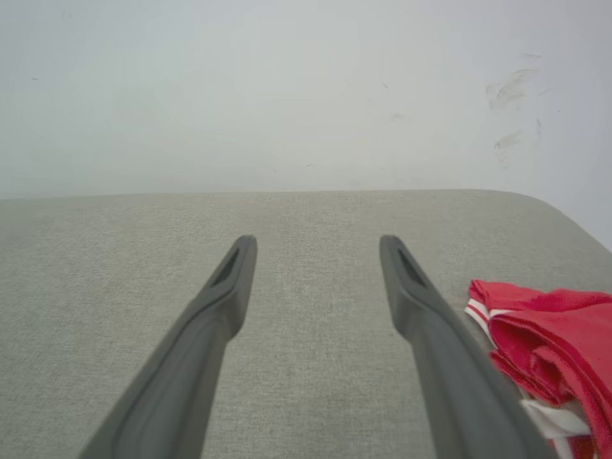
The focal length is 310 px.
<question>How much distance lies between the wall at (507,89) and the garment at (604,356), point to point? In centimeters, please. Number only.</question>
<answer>50.5</answer>
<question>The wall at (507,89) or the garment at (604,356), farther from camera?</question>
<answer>wall</answer>
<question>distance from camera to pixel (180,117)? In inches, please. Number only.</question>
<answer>22.3</answer>
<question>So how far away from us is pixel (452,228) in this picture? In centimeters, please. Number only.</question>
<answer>35.1</answer>
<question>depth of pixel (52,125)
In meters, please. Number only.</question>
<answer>0.586</answer>
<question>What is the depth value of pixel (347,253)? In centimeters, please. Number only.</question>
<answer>31.5</answer>
